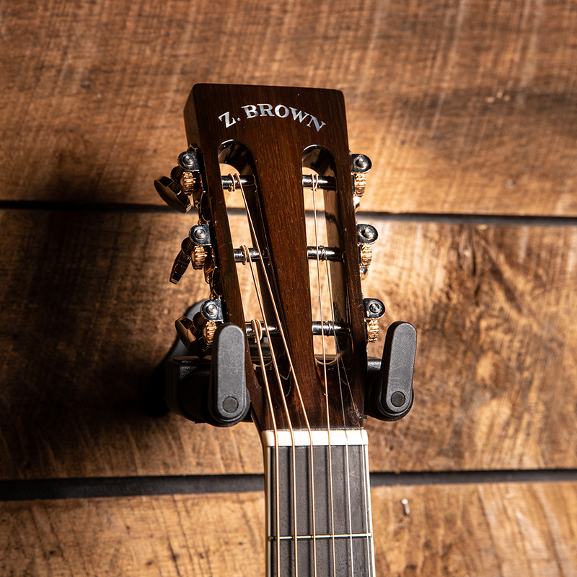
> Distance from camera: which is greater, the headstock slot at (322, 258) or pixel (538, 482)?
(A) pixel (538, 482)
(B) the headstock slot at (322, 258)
(A) pixel (538, 482)
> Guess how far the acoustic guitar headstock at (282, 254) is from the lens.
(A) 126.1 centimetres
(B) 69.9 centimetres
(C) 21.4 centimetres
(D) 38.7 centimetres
(D) 38.7 centimetres
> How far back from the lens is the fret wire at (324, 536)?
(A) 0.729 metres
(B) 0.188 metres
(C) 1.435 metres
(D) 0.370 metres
(D) 0.370 metres
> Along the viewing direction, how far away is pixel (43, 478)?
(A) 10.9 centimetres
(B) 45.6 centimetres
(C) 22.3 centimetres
(B) 45.6 centimetres
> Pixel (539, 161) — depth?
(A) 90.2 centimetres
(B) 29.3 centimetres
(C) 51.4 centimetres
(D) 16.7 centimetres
(C) 51.4 centimetres
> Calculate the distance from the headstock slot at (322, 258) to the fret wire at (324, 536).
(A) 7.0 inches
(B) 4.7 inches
(B) 4.7 inches
